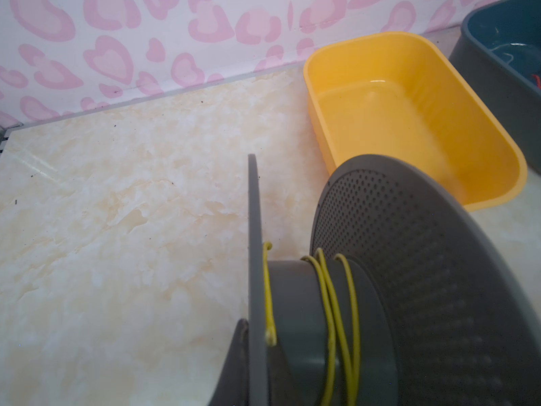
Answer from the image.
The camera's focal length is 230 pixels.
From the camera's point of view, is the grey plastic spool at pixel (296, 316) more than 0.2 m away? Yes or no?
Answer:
No.
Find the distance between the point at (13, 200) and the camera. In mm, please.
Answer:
Approximately 322 mm.
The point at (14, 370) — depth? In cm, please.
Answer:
The point at (14, 370) sits about 22.7 cm away.
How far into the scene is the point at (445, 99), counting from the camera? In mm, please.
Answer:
Looks like 287 mm.
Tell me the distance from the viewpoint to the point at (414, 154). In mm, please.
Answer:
It's about 307 mm away.
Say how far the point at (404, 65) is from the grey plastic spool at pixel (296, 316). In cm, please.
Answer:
The distance is about 36.3 cm.
